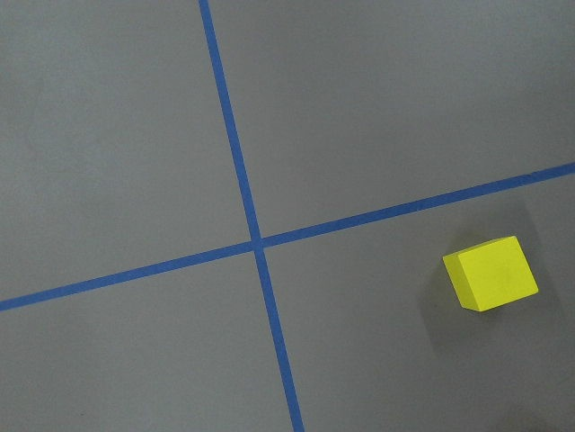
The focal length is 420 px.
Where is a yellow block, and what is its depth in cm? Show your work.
Pixel: (490, 274)
Endpoints: (453, 287), (526, 262)
Apparent size = sqrt((526 - 453)^2 + (287 - 262)^2) = 77 px
True size ≈ 6.5 cm
Distance from the camera = focal length * true size / apparent size = 420 * 6.5 / 77 = 35.5 cm
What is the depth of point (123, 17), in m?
0.452
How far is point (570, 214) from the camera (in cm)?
39.0
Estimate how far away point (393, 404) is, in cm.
38.7
